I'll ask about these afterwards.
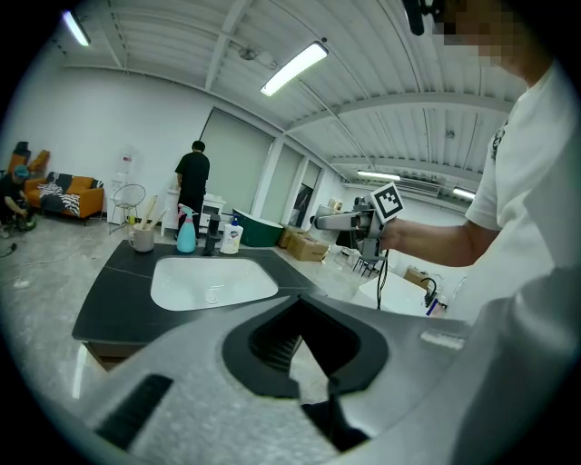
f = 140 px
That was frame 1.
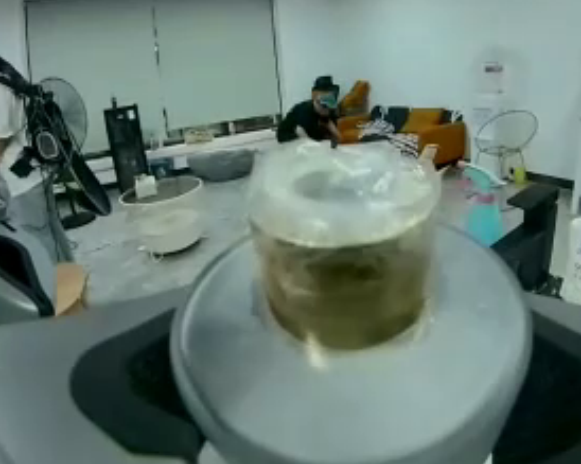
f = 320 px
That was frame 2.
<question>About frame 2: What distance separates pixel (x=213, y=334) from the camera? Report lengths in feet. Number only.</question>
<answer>0.3</answer>
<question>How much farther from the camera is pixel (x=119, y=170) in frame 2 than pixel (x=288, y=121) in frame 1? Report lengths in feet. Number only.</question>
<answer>3.1</answer>
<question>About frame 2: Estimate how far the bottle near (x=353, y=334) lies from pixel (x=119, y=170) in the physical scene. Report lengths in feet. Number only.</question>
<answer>13.8</answer>
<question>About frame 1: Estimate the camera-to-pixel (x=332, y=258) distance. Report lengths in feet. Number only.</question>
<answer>12.9</answer>
